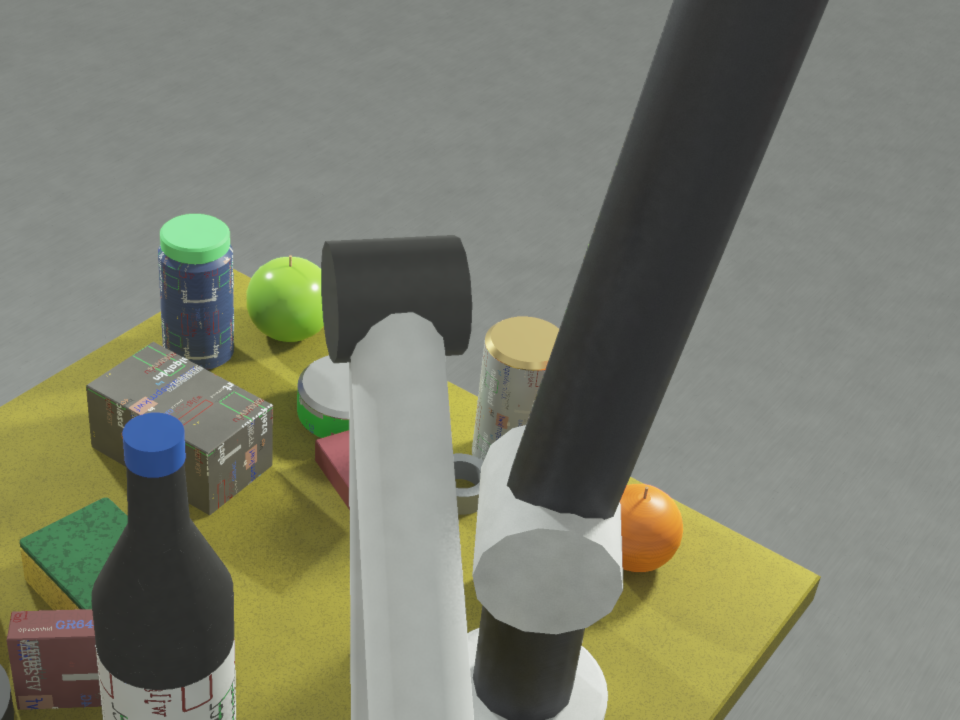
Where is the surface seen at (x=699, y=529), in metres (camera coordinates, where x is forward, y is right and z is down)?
(1.144, 0.172, 0.133)

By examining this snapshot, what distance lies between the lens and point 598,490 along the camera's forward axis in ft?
2.670

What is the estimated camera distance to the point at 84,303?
2.481m

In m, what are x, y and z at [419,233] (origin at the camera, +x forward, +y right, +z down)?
(2.749, -0.114, -0.238)

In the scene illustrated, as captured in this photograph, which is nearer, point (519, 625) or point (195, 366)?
point (519, 625)

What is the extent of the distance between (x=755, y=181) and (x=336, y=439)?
6.673ft

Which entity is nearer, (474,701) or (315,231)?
(474,701)

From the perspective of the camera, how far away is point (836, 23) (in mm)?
3696

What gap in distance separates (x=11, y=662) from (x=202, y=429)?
0.234 metres

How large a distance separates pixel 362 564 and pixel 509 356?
0.503m

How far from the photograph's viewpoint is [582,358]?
766 mm

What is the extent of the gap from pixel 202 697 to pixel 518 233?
2.034 m

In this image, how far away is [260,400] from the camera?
3.676ft

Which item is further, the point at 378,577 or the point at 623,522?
the point at 623,522

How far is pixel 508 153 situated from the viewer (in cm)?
302.0

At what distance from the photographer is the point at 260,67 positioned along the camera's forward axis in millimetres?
3221

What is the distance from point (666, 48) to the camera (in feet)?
2.209
